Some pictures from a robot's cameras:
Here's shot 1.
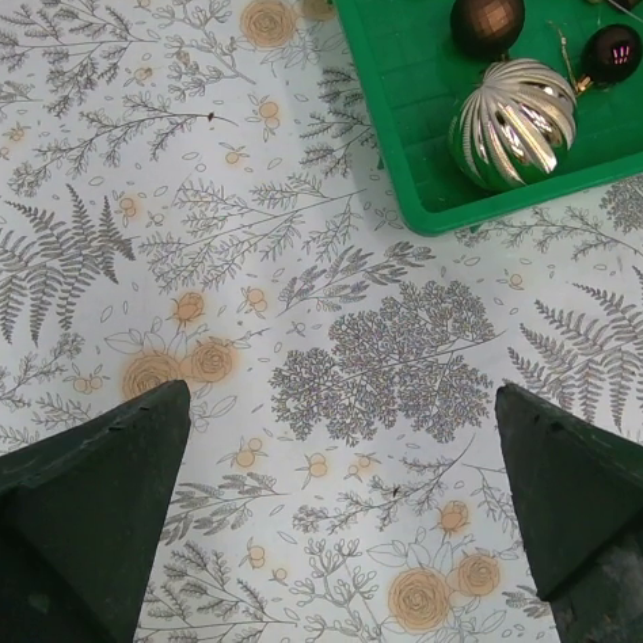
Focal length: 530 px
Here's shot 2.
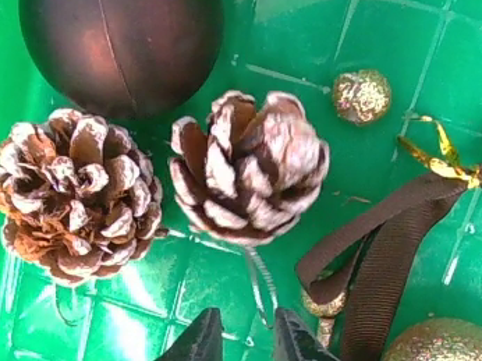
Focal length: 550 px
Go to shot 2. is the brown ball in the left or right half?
Left
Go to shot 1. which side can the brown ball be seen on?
Right
